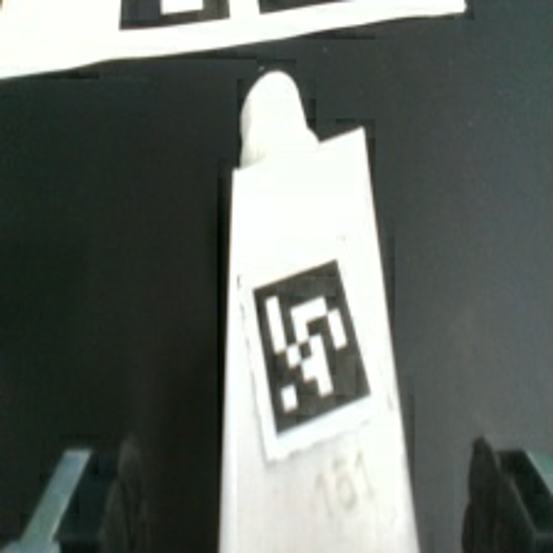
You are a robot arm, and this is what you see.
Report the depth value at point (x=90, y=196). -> I'd say 13.9 cm.
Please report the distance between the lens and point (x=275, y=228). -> Close to 9.3 cm.
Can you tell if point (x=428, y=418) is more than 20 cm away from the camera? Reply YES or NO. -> NO
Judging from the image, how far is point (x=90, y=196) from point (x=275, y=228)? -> The distance is about 8.1 cm.
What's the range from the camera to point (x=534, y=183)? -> Somewhere near 14.9 cm.
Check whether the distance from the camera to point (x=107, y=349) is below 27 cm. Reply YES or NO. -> YES
